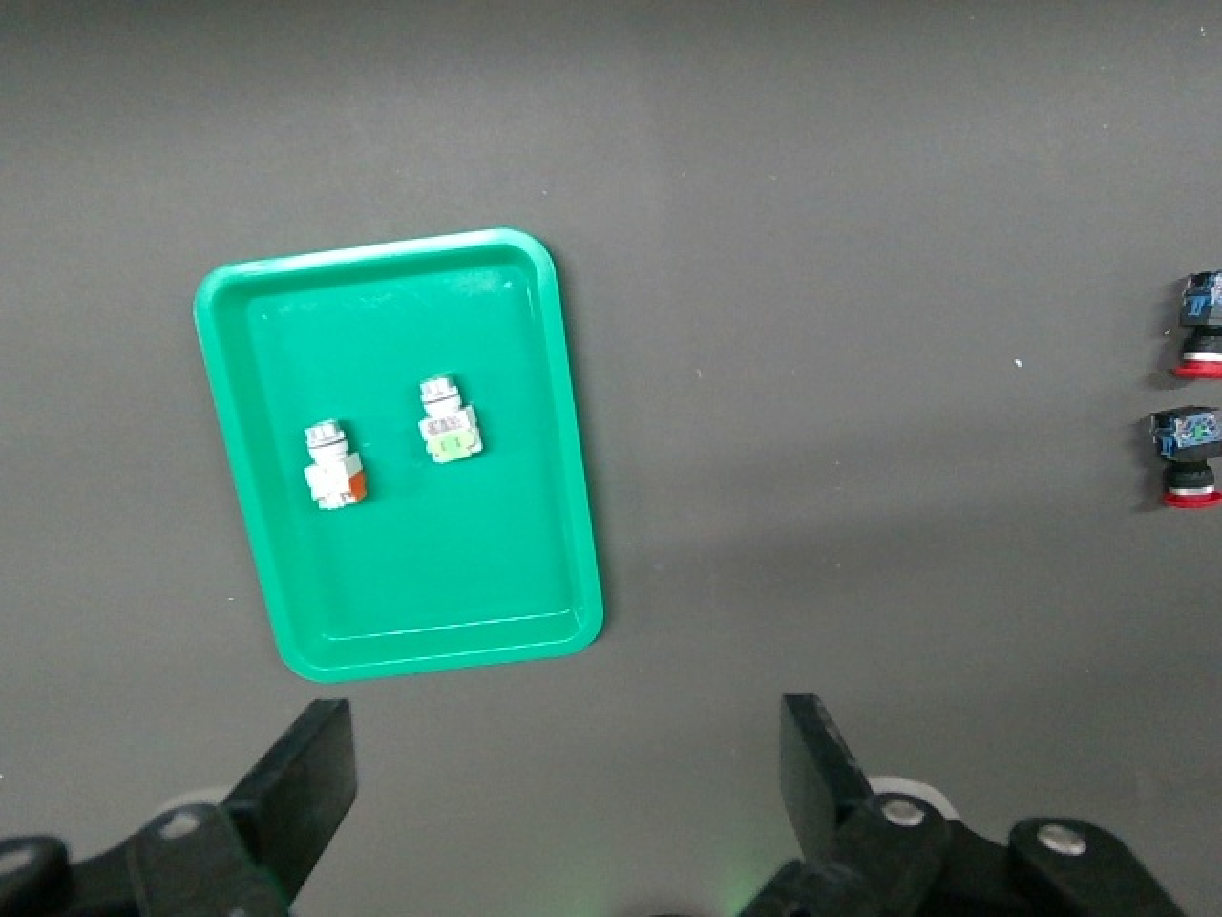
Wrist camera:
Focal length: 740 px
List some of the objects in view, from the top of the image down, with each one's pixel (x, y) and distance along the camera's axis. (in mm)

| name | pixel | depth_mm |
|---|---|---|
| small white plastic part | [449, 432] | 553 |
| small white plastic part | [337, 478] | 554 |
| green plastic tray | [489, 556] | 605 |

